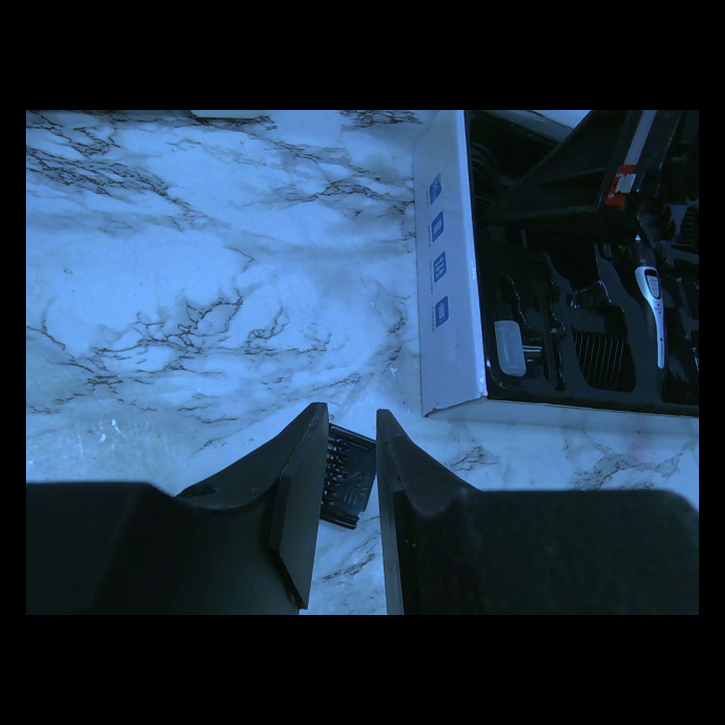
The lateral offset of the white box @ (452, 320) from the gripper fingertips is 56 mm right.
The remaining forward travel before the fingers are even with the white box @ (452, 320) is 89 mm.
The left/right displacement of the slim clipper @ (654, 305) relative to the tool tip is 215 mm right.
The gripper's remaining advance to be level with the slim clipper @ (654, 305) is 142 mm.
